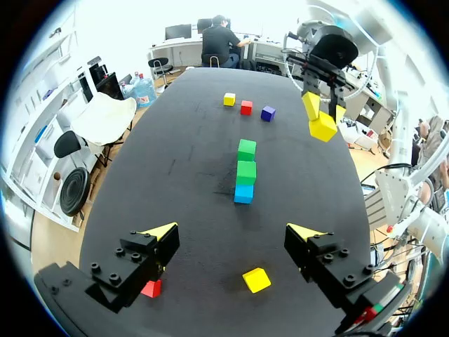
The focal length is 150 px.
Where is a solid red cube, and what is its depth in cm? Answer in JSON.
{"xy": [247, 104], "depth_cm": 38.6}
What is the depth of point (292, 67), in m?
2.000
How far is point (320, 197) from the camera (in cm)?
27.9
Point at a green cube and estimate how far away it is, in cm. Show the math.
Position in the image: (245, 168)
Opposite edges: (245, 161), (245, 184)
Apparent span = 184 - 161 = 23 px
Physical span ~ 3.8 cm
Depth = focal length * physical span / apparent span = 150 * 3.8 / 23 = 24.8 cm
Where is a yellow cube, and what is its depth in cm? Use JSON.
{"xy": [256, 279], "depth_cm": 17.3}
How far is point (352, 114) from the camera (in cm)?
141.1
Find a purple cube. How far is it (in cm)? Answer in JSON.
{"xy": [269, 112], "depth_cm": 37.6}
